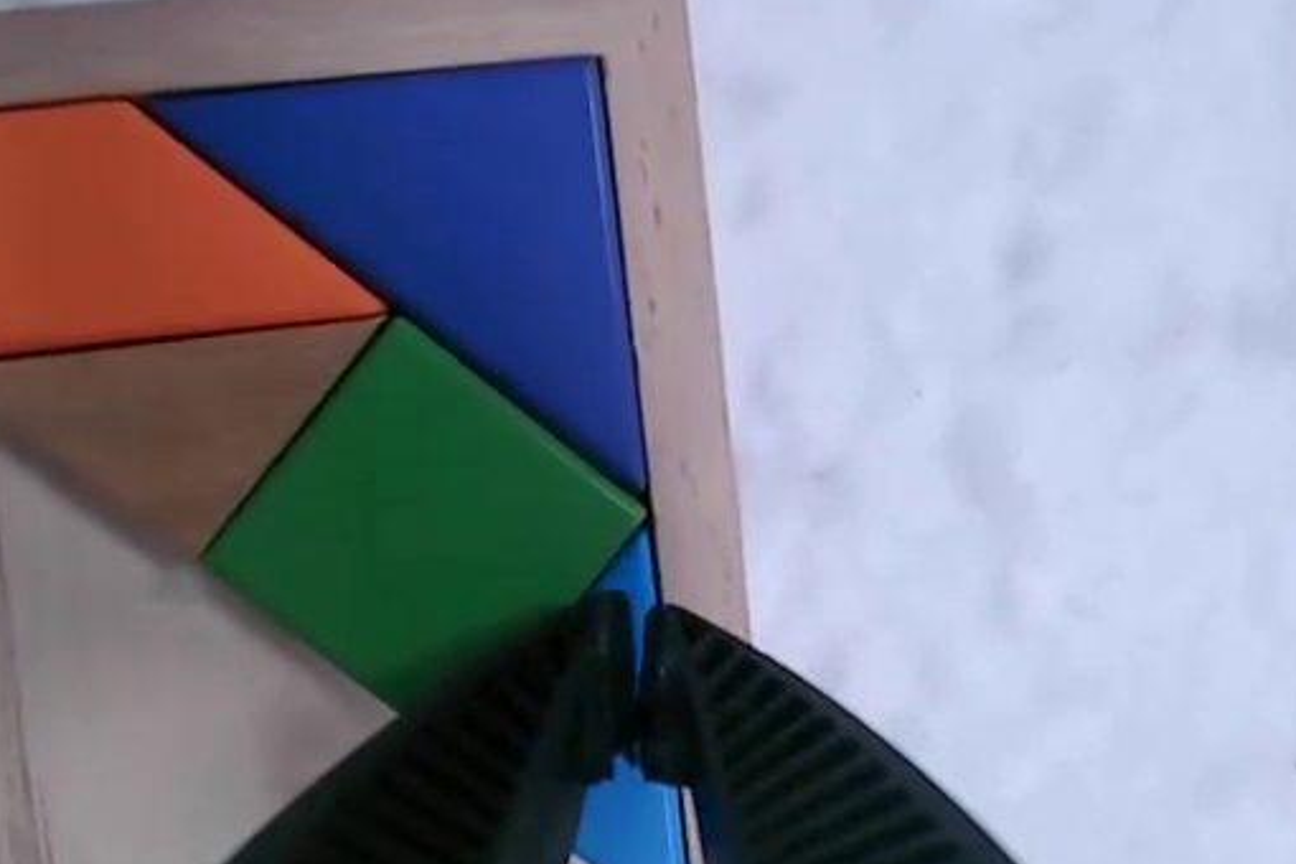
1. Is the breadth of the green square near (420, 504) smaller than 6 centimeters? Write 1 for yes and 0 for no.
1
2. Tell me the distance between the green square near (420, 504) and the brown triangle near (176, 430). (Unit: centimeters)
3
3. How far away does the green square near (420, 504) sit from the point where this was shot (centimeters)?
13
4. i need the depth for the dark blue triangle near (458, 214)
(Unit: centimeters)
13
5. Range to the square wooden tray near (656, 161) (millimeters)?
130
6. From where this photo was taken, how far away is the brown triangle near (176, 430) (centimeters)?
13
